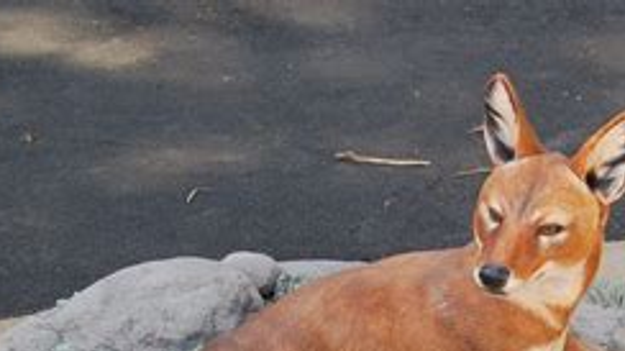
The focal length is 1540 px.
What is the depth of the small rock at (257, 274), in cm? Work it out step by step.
Endpoints: (225, 255), (272, 296)
True span ~ 14.0 cm
Span in the image = sqrt((272 - 225)**2 + (296 - 255)**2) = 62 px
Depth = focal length * true span / span in the image = 1540 * 14.0 / 62 = 347.7 cm
